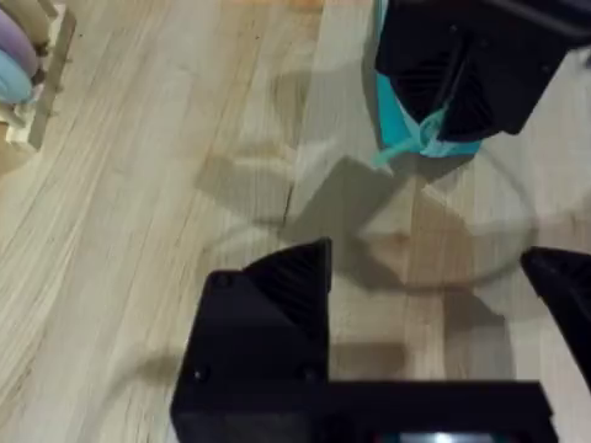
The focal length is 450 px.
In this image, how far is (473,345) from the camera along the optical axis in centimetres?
28.6

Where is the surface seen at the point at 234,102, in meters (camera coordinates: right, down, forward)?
(-0.048, -0.094, 0.360)

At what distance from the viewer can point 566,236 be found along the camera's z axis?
0.31 m

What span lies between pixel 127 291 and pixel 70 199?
0.270 ft

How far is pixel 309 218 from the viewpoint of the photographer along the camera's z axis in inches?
12.66

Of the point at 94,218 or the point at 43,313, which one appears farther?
the point at 94,218

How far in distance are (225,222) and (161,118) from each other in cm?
10.2

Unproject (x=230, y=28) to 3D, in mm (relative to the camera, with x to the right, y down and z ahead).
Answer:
(-54, -164, 389)

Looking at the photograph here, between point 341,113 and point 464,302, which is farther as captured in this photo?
point 341,113

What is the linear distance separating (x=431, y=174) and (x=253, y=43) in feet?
0.61

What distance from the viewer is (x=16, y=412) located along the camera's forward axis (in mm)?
279

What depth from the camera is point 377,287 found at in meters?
0.30

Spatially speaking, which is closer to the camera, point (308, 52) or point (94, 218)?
point (94, 218)

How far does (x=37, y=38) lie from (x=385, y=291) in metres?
0.32

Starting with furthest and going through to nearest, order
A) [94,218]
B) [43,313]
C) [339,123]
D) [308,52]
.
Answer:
[308,52], [339,123], [94,218], [43,313]

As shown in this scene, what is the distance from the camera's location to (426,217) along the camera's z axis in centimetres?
32.1

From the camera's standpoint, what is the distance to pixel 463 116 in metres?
0.25

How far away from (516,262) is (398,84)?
0.15 meters

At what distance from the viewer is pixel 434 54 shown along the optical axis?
22.6 centimetres

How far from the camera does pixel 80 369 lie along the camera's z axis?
0.940ft

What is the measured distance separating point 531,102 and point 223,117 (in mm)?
224

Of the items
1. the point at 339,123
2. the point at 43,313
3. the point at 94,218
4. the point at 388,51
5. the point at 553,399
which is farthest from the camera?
the point at 339,123

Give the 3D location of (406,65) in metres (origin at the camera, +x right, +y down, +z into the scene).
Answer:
(0.061, -0.085, 0.241)
